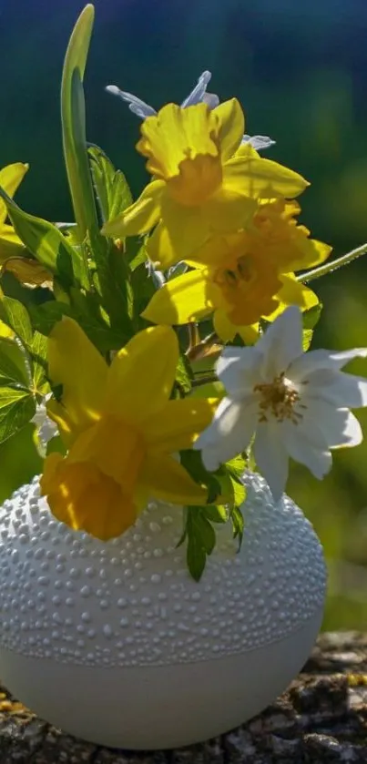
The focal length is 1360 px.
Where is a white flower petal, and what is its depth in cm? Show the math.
Position in the image: (271, 456)
Endpoints: (266, 422), (279, 499)
Apparent size = sqrt((279 - 266)^2 + (499 - 422)^2) = 78 px
Real size: about 1.9 cm
Depth = focal length * real size / apparent size = 1360 * 1.9 / 78 = 33.1 cm
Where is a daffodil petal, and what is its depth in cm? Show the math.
Position in the image: (76, 371)
Endpoints: (63, 318), (90, 422)
Apparent size = sqrt((90 - 63)^2 + (422 - 318)^2) = 107 px
Real size: about 2.8 cm
Depth = focal length * real size / apparent size = 1360 * 2.8 / 107 = 35.6 cm
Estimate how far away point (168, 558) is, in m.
0.38
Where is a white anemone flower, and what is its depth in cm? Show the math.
Position in the image: (188, 102)
Endpoints: (107, 86), (273, 140)
Apparent size = sqrt((273 - 107)^2 + (140 - 86)^2) = 175 px
Real size: about 4.7 cm
Depth = focal length * real size / apparent size = 1360 * 4.7 / 175 = 36.5 cm
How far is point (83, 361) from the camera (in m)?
0.35
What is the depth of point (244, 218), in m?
0.34
